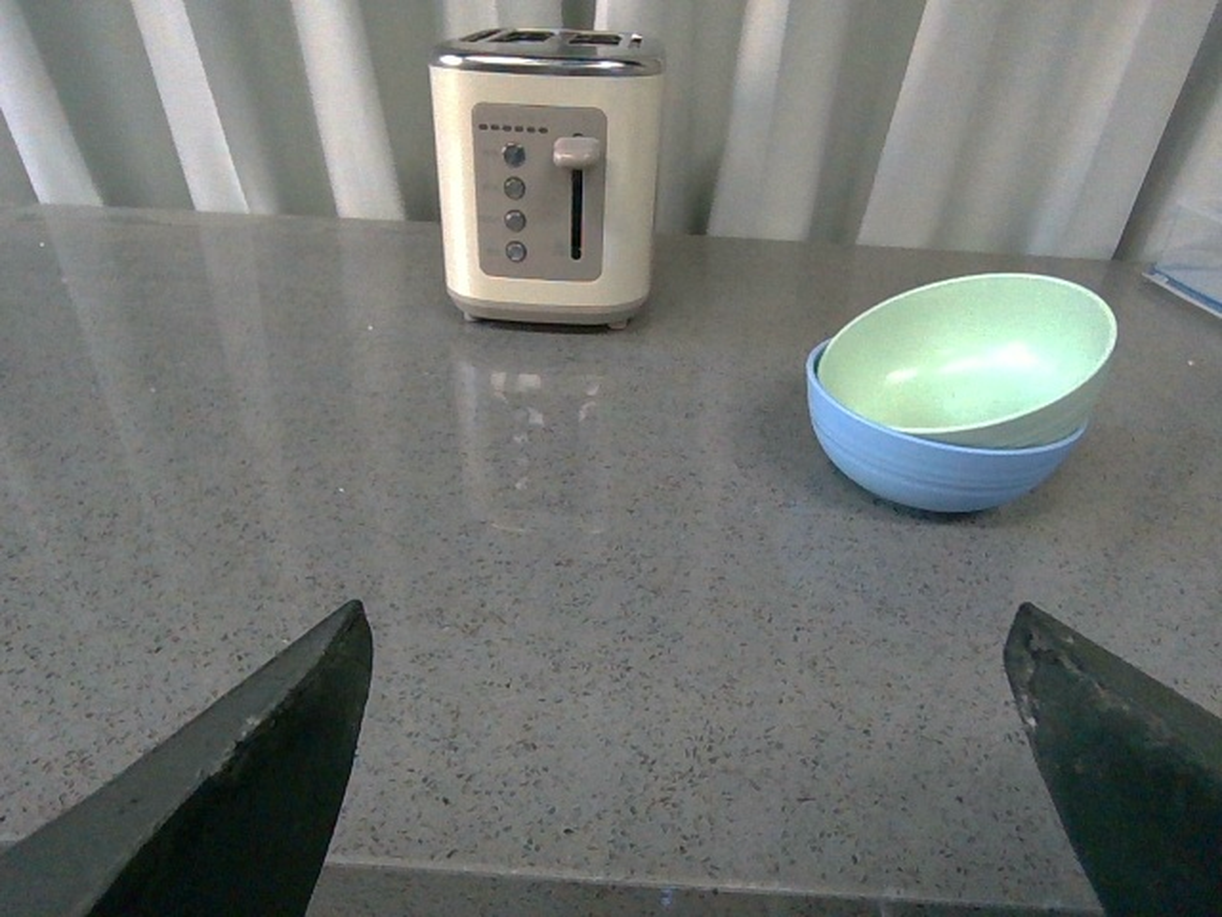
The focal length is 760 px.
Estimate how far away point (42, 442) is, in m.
0.412
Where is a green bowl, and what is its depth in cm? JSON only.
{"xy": [990, 362], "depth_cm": 41.9}
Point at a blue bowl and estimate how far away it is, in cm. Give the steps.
Position in the image: (913, 472)
Opposite edges: (810, 406), (1041, 481)
Span in pixels = sqrt((1041 - 810)^2 + (481 - 406)^2) = 243 px
True span ≈ 11.0 cm
Depth = focal length * true span / span in pixels = 760 * 11.0 / 243 = 34.4 cm
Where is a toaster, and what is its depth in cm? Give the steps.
Position in the image: (545, 113)
Opposite edges: (438, 170), (656, 181)
Span in pixels = sqrt((656 - 438)^2 + (181 - 170)^2) = 218 px
True span ≈ 14.3 cm
Depth = focal length * true span / span in pixels = 760 * 14.3 / 218 = 49.9 cm
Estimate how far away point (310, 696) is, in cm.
8.1
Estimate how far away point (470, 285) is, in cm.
53.4
